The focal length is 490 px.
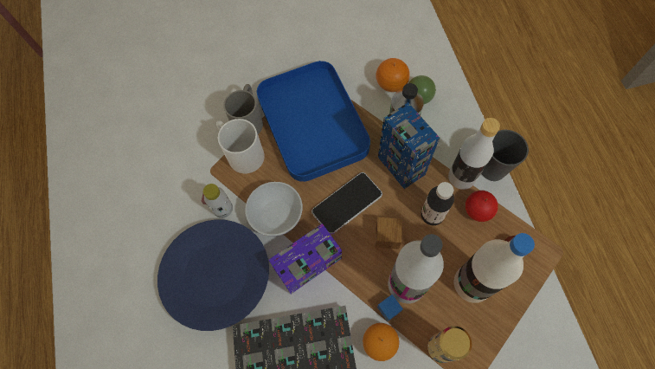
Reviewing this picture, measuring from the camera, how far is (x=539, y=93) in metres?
1.887

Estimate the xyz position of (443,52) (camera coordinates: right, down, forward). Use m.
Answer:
(0.286, -0.326, 1.186)

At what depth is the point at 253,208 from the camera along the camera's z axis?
1.024 metres

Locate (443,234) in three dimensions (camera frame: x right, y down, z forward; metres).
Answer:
(0.242, 0.104, 1.012)

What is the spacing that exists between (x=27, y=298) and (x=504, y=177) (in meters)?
1.555

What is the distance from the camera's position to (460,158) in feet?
3.128

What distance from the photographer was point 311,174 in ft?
3.422

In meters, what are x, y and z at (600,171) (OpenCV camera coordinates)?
(1.002, -0.049, 1.756)

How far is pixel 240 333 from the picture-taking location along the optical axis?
92.3 cm

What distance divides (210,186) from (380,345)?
437 millimetres

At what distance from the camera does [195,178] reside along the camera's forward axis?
1.078m

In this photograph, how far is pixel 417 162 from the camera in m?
0.943

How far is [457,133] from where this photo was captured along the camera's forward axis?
43.32 inches

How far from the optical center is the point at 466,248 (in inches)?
39.33

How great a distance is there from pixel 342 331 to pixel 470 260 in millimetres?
272

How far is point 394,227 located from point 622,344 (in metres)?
1.066

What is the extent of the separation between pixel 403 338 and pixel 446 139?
446 mm

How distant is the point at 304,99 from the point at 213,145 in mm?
235
